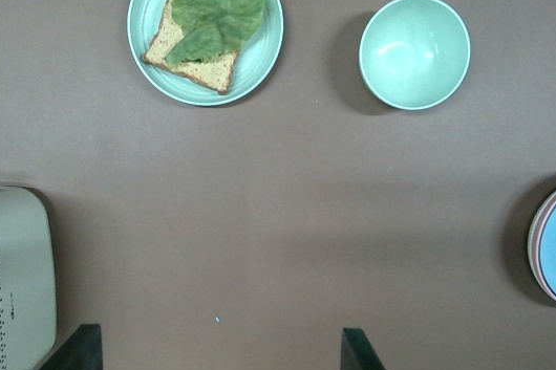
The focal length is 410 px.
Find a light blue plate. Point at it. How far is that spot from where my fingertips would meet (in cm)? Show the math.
Where the fingertips would meet: at (222, 349), depth ~ 16.4 cm
Light blue plate: at (257, 60), depth ~ 53.4 cm
Forward = object depth - fingertip depth = 53.4 - 16.4 = 37.0 cm
Right of the fingertips ~ 2.3 cm
Down from the fingertips ~ -24.1 cm
Straight-line distance = sqrt(forward**2 + right**2 + down**2) = sqrt(37.0**2 + 2.3**2 + (-24.1)**2) = 44.2 cm
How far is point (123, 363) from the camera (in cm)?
59.4
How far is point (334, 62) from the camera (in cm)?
54.3
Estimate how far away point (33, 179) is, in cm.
56.2
